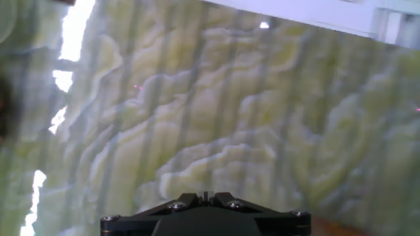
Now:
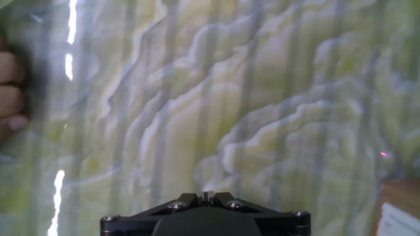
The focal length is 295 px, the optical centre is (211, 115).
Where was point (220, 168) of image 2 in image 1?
[156, 193]
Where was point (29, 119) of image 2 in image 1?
[4, 138]
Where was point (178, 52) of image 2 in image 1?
[129, 94]
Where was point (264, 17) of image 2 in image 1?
[201, 72]
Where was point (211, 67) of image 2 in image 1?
[156, 108]
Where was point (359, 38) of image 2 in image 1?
[278, 96]
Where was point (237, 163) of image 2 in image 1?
[171, 190]
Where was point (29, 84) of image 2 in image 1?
[7, 111]
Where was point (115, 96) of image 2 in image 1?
[75, 125]
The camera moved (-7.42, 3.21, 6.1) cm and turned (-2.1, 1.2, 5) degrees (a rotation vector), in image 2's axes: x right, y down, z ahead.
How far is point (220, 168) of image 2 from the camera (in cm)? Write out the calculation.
In image 1: (156, 193)
Lens distortion: small
Without the rotation = (156, 193) rotated by (2.1, -1.2, -5) degrees = (157, 187)
Shift in x = 157 - 220 = -63 px
Pixels from centre = 157 - 211 = -54 px
Depth = (focal length × move right - pixels from centre × move ahead) / shift = (295 × (-7.42) - (-54) × 6.1) / (-63) = (-2188.9 - (-329.4)) / (-63) = -1859.5 / (-63) = 29.5 cm
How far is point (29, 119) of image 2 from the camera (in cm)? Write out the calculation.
In image 1: (4, 138)
Lens distortion: small
Without the rotation = (4, 138) rotated by (2.1, -1.2, -5) degrees = (-2, 146)
Shift in x = -2 - 29 = -31 px
Pixels from centre = -2 - 211 = -213 px
Depth = (focal length × move right - pixels from centre × move ahead) / shift = (295 × (-7.42) - (-213) × 6.1) / (-31) = (-2188.9 - (-1299.3)) / (-31) = -889.6 / (-31) = 28.7 cm
